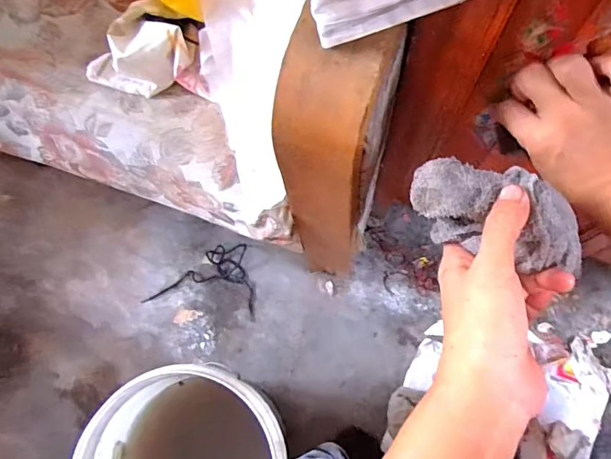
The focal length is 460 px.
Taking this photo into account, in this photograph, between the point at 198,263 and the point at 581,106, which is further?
the point at 198,263

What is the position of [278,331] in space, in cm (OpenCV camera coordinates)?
(-4.7, 18.1, 82.1)

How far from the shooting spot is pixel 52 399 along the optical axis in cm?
83.3

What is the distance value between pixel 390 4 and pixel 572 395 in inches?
28.89

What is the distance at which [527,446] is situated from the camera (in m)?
0.75

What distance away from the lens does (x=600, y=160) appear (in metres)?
0.35

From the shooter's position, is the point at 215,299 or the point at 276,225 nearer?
the point at 276,225

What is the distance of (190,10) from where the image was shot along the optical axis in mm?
613

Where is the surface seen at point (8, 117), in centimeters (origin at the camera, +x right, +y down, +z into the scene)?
(-41.8, -15.7, 65.9)

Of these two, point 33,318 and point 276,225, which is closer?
point 276,225

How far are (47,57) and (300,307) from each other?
0.55 meters

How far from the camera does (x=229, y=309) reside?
85.2 cm

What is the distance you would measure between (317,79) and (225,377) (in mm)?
409

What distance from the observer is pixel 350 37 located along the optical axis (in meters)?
0.34

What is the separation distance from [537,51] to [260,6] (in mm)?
371

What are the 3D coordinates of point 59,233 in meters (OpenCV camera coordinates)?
(-0.478, 0.008, 0.908)

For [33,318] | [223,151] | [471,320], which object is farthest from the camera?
[33,318]

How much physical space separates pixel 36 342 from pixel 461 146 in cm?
80.7

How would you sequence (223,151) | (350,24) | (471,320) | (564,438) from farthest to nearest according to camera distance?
1. (564,438)
2. (223,151)
3. (350,24)
4. (471,320)

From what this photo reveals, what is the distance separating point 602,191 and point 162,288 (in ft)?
2.41

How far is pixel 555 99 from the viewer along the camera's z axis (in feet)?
1.16

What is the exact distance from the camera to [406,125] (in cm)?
55.3

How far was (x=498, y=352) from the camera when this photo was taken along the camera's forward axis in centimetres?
24.9
